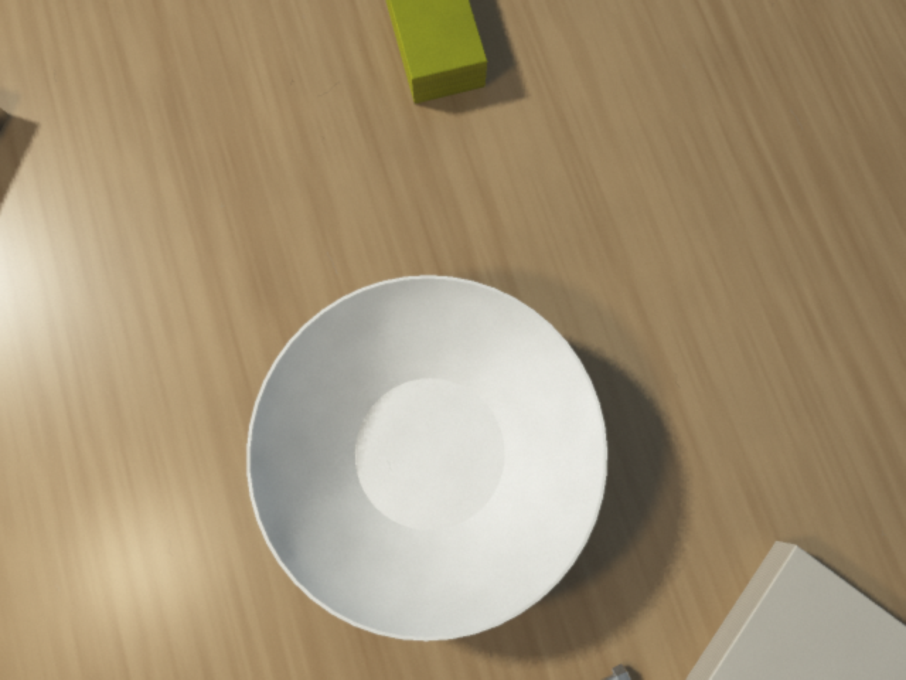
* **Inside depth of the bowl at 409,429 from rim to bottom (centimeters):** 3.6
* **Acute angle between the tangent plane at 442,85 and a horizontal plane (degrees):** 90
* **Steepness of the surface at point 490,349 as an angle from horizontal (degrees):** 46
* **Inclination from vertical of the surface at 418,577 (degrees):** 45
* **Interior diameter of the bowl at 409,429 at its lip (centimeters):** 12.5
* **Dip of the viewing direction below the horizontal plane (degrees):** 79
